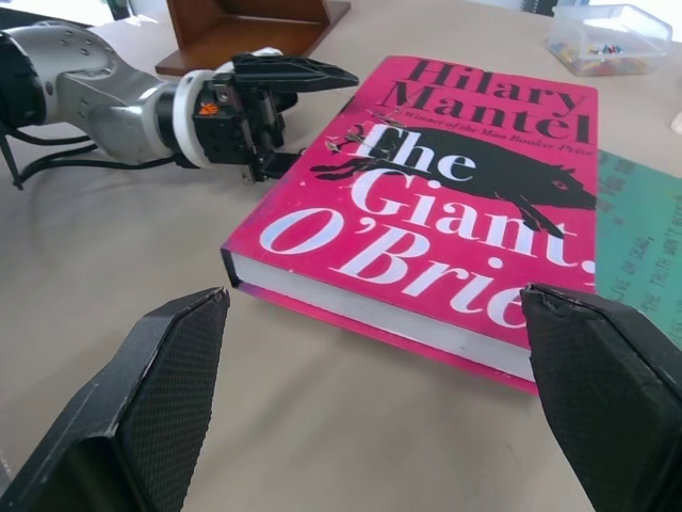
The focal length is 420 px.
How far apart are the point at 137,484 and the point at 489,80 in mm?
307

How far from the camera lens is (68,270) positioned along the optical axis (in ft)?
0.89

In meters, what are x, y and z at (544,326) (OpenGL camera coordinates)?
(0.045, -0.015, -0.090)

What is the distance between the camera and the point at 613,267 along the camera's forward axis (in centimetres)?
21.8

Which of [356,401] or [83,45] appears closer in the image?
[356,401]

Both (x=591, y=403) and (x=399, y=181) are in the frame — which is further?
(x=399, y=181)

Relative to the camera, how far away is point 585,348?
0.07 metres

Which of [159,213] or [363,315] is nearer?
[363,315]

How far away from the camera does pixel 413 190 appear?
0.21 metres

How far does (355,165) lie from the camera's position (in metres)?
0.22

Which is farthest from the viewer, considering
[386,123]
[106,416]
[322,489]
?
[386,123]

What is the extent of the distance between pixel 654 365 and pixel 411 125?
20.9 centimetres

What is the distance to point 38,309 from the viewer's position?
0.25 metres

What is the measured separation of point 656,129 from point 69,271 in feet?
1.53

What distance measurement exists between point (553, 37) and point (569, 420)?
539 millimetres

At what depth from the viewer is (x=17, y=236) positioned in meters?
0.30

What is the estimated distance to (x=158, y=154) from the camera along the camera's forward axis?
0.29 m

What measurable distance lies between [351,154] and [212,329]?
0.16 meters

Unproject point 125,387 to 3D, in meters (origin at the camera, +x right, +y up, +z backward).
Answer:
(-0.031, -0.019, -0.061)

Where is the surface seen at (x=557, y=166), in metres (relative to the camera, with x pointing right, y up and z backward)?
(0.122, 0.049, -0.227)

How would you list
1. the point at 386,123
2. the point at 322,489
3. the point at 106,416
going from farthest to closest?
the point at 386,123
the point at 322,489
the point at 106,416

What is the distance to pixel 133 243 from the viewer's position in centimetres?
28.6

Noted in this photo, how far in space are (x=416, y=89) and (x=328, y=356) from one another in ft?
0.60
